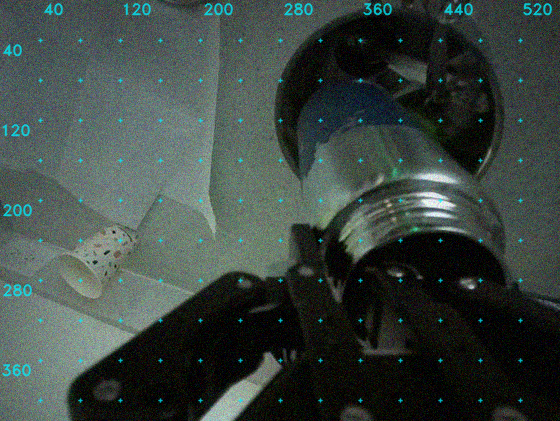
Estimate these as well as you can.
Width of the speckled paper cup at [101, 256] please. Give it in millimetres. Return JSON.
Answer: {"estimate_mm": 73}
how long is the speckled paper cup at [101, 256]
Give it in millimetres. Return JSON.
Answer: {"estimate_mm": 125}
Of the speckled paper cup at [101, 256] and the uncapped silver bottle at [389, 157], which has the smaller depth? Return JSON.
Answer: {"estimate": "uncapped silver bottle"}
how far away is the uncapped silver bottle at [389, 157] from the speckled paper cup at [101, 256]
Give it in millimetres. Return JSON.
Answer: {"estimate_mm": 564}
